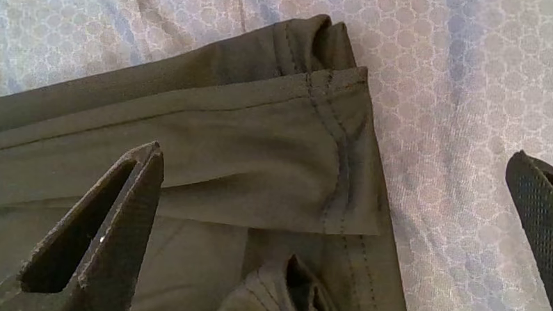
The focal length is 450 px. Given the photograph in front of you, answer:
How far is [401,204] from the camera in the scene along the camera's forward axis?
168 mm

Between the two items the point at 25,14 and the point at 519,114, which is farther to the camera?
the point at 25,14

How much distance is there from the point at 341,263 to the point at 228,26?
4.33 inches

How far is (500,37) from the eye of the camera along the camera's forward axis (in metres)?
0.16

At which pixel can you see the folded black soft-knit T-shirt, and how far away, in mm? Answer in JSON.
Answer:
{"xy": [252, 141], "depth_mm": 178}

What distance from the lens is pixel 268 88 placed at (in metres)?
0.17

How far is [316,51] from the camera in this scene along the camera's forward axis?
17.4 centimetres

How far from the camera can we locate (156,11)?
20.5 centimetres

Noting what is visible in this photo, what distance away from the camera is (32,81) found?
0.725 ft

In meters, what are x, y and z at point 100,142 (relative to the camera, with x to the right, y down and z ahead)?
(-0.075, -0.006, 0.196)

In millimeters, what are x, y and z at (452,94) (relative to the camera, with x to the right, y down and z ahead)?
(66, -23, 163)

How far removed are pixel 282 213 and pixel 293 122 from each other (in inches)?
1.41

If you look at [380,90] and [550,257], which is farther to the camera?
[380,90]

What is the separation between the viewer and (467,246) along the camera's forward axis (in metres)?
0.16

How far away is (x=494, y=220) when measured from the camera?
0.512 ft

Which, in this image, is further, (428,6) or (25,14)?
(25,14)

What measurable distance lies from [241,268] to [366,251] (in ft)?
0.17

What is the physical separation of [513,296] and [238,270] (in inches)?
4.17
